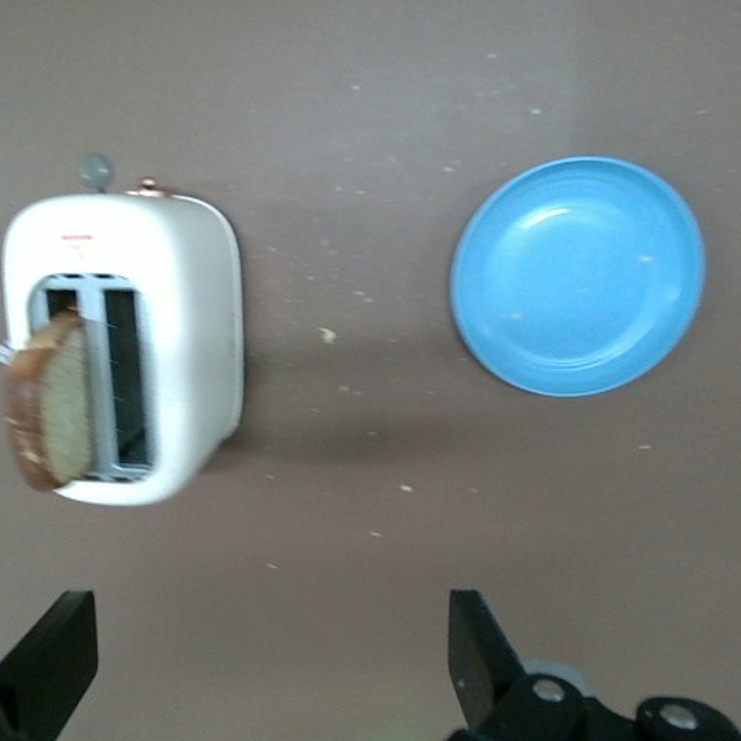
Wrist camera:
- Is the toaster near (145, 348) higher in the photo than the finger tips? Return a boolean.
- true
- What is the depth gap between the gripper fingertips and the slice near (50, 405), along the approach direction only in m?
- 0.207 m
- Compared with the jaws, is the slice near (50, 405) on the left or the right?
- left
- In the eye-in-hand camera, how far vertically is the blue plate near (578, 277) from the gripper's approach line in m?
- 0.117 m up
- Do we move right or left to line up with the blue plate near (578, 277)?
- right
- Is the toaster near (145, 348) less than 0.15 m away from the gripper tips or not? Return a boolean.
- false
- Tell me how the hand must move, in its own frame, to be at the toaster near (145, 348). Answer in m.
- 0.103 m left / 0.060 m up / 0.249 m forward
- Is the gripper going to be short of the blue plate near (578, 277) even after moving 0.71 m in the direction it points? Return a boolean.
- false
